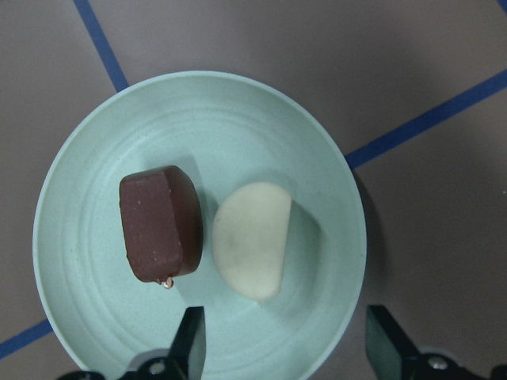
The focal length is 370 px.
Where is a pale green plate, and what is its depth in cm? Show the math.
Position in the image: (227, 128)
Edges: (34, 225), (364, 225)
Apparent size = 364 − 34 = 330 px
Physical size ≈ 19.7 cm
Depth = focal length × physical size / apparent size = 370 × 19.7 / 330 = 22.1 cm
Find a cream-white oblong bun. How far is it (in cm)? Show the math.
Position in the image: (250, 223)
Edges: (242, 294), (256, 182)
Apparent size = √((256 − 242)² + (294 − 182)²) = 113 px
Physical size ≈ 6.0 cm
Depth = focal length × physical size / apparent size = 370 × 6.0 / 113 = 19.6 cm
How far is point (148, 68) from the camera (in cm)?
25.2
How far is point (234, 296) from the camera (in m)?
0.23
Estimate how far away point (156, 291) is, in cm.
23.2
